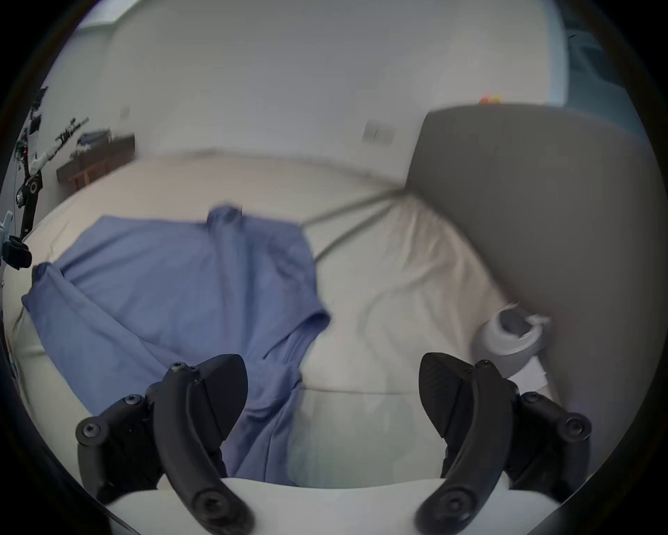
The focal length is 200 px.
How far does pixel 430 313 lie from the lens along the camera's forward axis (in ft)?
0.946

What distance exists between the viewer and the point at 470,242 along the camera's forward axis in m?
0.498

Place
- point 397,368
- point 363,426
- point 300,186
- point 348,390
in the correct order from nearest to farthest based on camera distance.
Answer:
point 363,426 → point 348,390 → point 397,368 → point 300,186

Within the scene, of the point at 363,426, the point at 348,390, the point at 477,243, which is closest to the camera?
the point at 363,426

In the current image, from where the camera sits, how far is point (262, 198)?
0.533 meters

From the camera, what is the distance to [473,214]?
1.596 feet

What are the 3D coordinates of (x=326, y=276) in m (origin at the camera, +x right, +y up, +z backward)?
(-0.011, -0.014, -0.313)

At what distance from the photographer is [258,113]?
904 millimetres

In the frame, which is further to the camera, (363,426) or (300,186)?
(300,186)

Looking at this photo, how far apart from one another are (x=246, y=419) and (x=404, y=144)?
4.433ft

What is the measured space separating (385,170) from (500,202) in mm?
878

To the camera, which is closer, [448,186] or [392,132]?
[448,186]

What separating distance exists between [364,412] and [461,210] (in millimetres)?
642

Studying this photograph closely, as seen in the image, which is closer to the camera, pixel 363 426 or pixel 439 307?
pixel 363 426

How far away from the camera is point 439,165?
0.693m

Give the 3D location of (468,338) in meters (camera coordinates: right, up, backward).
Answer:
(0.215, -0.112, -0.257)

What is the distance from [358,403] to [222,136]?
4.862ft

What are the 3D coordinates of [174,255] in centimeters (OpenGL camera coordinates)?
(-27.6, 2.1, -27.0)

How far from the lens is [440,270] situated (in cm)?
41.3

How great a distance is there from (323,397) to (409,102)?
4.514 ft

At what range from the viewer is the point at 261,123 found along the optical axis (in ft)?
3.106

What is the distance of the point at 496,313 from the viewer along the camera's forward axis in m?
0.234

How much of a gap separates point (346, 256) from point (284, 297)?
6.29 inches
